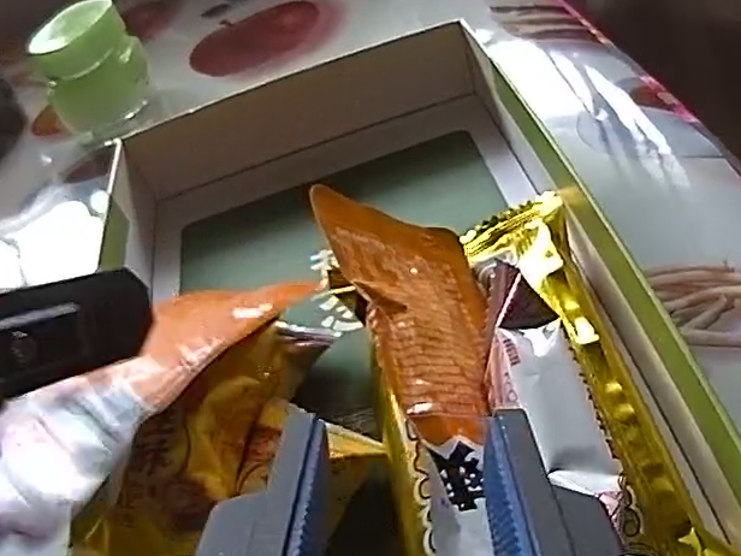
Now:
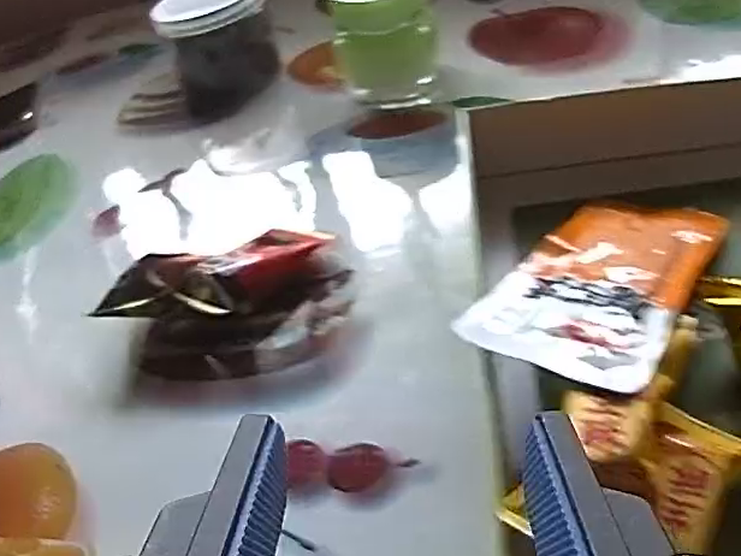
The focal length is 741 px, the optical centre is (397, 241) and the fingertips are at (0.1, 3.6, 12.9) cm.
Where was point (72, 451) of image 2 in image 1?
out of view
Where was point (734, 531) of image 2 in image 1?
[362, 543]
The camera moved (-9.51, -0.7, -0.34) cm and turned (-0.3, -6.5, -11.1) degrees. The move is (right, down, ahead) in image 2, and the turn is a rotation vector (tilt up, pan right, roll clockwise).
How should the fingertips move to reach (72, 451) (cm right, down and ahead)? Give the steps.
In image 1: out of view, so can't triangulate
Estimated depth ~ 24.6 cm
Right of the camera ~ -11.9 cm
Down from the camera ~ 7.7 cm
Offset = (right, down, depth) - fingertips = (-11.9, 7.7, 24.6) - (0.1, 3.6, 12.9) = (-12.0, 4.1, 11.7) cm
Would the fingertips close on that exact spot? no
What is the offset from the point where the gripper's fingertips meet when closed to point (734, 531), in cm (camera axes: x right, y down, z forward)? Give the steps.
In image 1: (362, 543)
Lens distortion: too large to triangulate
Estimated depth ~ 17.7 cm
Right of the camera ~ 9.2 cm
Down from the camera ~ 7.9 cm
Offset = (right, down, depth) - fingertips = (9.2, 7.9, 17.7) - (0.1, 3.6, 12.9) = (9.1, 4.3, 4.8) cm
Would the fingertips close on that exact spot? no
